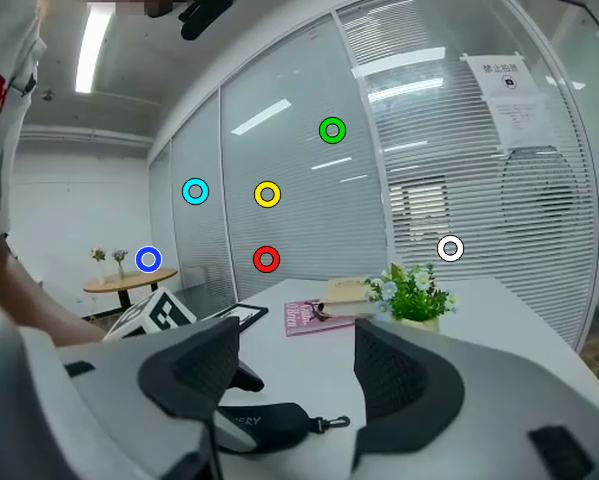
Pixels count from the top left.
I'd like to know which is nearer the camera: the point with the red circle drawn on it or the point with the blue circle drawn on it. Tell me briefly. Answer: Looks like the point with the red circle drawn on it.
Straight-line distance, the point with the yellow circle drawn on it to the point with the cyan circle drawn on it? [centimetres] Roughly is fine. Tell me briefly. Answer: About 93 cm apart.
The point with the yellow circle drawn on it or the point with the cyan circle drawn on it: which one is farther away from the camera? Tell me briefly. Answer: I think the point with the cyan circle drawn on it.
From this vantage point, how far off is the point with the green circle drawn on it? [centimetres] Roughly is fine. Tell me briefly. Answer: 80 cm from the camera.
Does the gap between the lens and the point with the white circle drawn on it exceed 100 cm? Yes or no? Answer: No
